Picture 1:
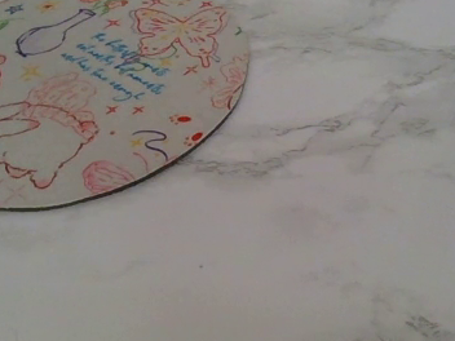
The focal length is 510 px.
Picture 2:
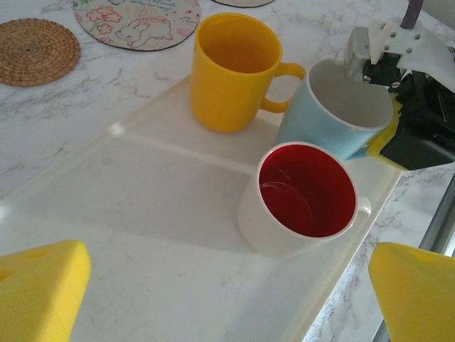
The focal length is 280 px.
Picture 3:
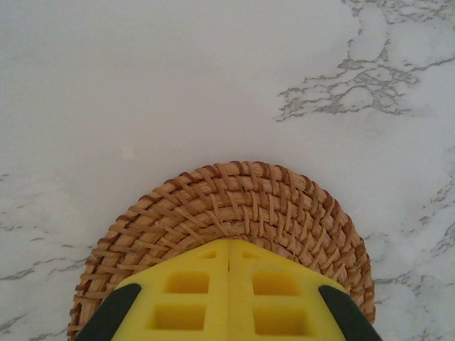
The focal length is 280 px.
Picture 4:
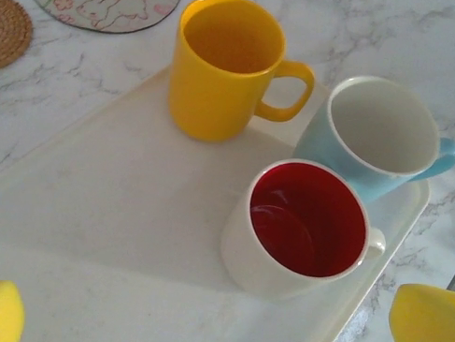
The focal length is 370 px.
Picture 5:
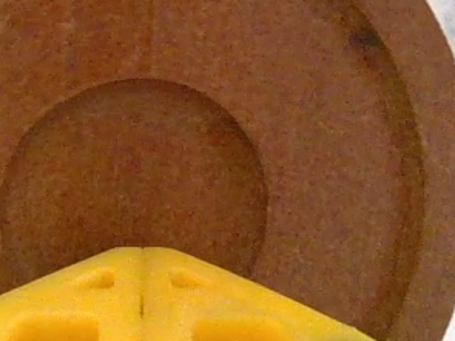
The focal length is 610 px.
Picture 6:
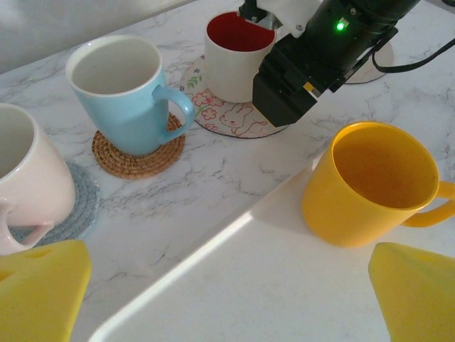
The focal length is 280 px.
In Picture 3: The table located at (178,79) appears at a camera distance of 10 centimetres.
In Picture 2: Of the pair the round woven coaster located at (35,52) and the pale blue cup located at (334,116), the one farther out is the round woven coaster.
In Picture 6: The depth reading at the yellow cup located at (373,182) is 27 centimetres.
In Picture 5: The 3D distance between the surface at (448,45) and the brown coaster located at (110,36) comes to 5 centimetres.
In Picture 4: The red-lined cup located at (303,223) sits 31 centimetres from the camera.
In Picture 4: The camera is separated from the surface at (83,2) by 38 centimetres.
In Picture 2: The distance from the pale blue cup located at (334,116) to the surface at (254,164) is 11 centimetres.
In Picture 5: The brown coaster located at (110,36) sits 9 centimetres from the camera.
